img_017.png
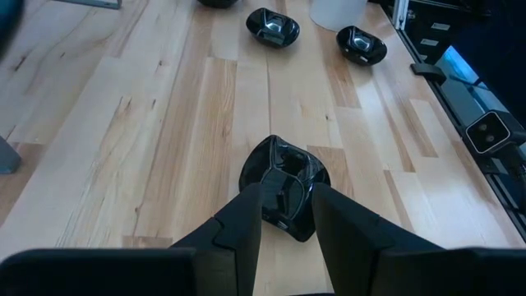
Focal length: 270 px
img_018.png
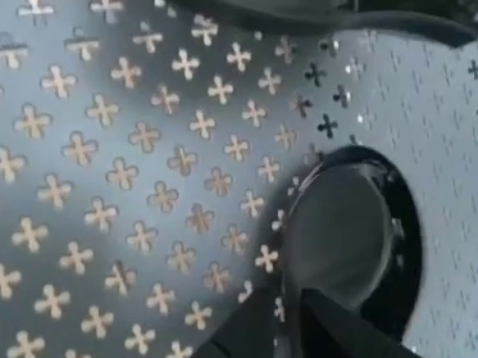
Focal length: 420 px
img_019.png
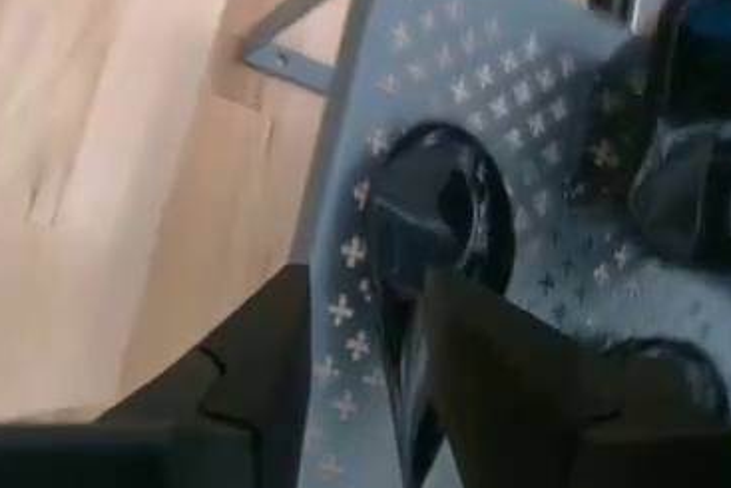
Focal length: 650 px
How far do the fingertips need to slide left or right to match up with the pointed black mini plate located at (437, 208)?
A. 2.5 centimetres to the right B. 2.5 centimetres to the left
A
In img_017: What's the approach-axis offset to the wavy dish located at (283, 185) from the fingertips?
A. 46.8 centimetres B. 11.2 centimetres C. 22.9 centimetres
B
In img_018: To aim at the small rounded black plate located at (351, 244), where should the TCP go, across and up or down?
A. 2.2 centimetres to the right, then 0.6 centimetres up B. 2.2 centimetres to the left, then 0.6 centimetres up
A
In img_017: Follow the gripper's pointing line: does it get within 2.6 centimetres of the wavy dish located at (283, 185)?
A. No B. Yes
A
